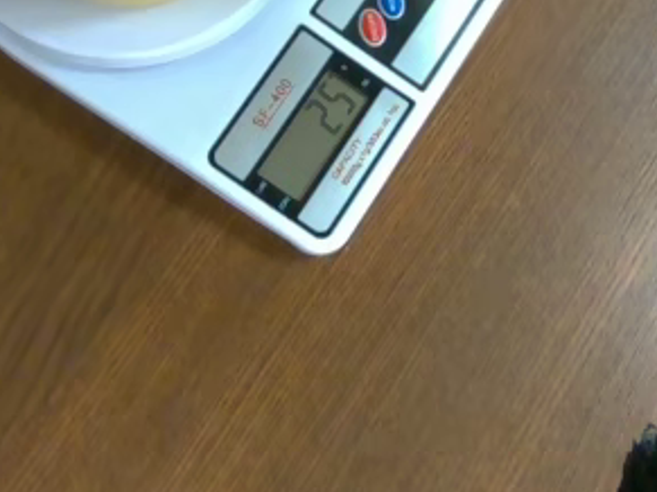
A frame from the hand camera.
The distance from the camera to pixel [123, 50] is 27 centimetres.
Pixel [147, 317] lies at roughly 29 centimetres from the camera.
The range from the camera to pixel [77, 283] is 29 centimetres.
The camera is separated from the scale located at [346, 71] by 29 centimetres.
